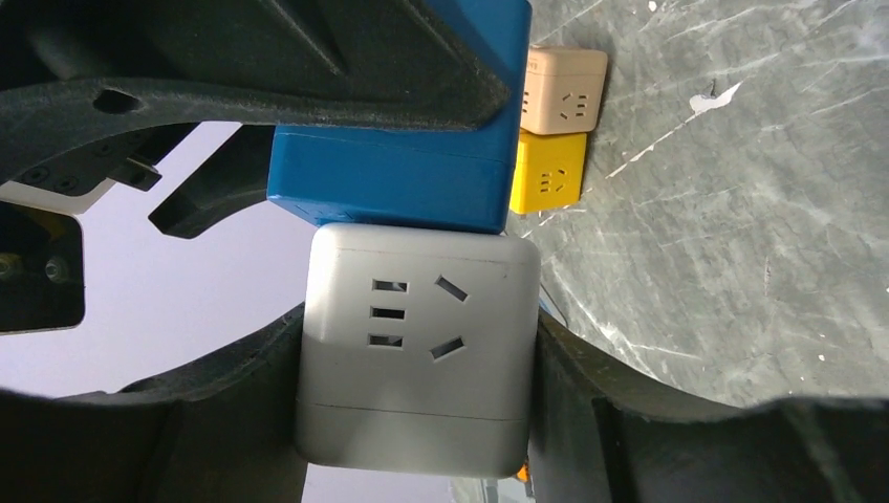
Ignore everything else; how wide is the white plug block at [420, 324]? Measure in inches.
It's about 2.1 in across.
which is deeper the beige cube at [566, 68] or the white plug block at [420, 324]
The beige cube, it's more distant.
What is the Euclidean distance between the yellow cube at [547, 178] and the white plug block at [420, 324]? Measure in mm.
It's about 274 mm.
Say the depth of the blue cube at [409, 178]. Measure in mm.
I'd say 106 mm.
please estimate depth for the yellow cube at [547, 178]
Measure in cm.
About 35.4 cm from the camera.
